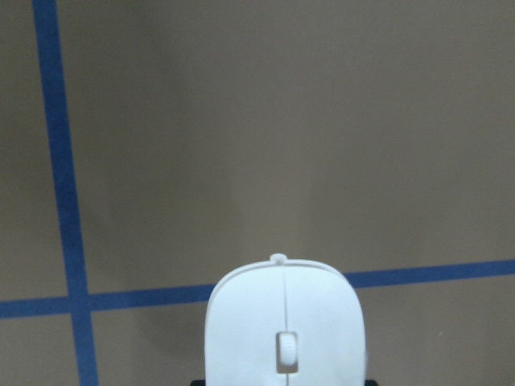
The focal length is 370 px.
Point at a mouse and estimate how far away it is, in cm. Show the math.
Pixel: (285, 325)
Edges: (205, 319), (363, 319)
Size in the image = 363 - 205 = 158 px
True size: about 5.6 cm
Distance = focal length * true size / size in the image = 370 * 5.6 / 158 = 13.1 cm
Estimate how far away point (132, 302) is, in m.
0.199
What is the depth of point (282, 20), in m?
0.178
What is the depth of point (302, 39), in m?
0.182
